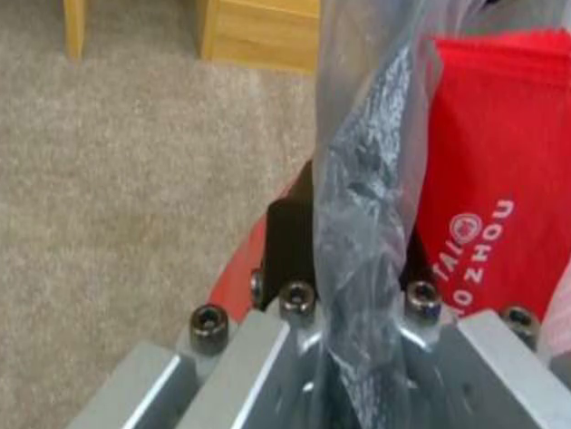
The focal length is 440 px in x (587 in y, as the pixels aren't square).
<question>When you look at this picture and think about how far things are from the camera, which would you say is nearer, the spot at pixel column 235, row 49 or the spot at pixel column 402, row 269?</question>
<answer>the spot at pixel column 402, row 269</answer>
<question>Of the spot at pixel column 121, row 123 and the spot at pixel column 433, row 427, which has the smaller depth?</question>
<answer>the spot at pixel column 433, row 427</answer>
<question>Let me know the depth of the spot at pixel column 246, row 181.</question>
<answer>24.5 inches</answer>
